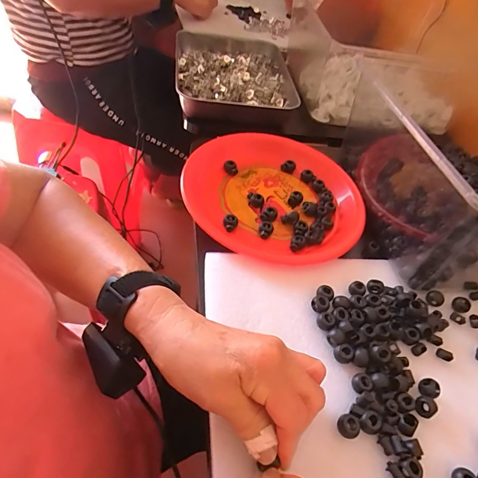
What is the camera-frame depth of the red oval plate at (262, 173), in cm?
45.4
